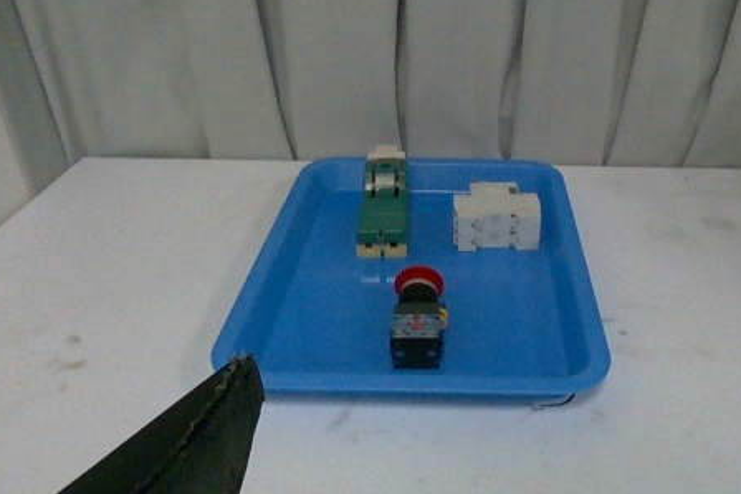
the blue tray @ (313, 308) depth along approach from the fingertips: 341 millimetres
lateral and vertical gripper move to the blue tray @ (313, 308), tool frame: Left: 122 millimetres, down: 246 millimetres
